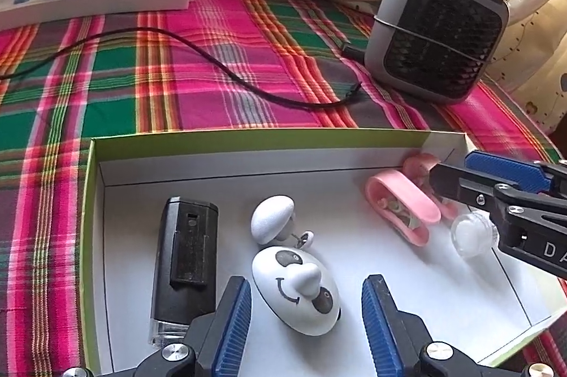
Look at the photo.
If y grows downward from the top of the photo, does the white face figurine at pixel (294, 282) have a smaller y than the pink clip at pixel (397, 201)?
no
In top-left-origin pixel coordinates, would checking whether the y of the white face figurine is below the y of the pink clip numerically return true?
no
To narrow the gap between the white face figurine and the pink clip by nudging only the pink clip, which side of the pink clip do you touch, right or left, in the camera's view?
right
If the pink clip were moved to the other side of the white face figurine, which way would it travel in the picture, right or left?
left
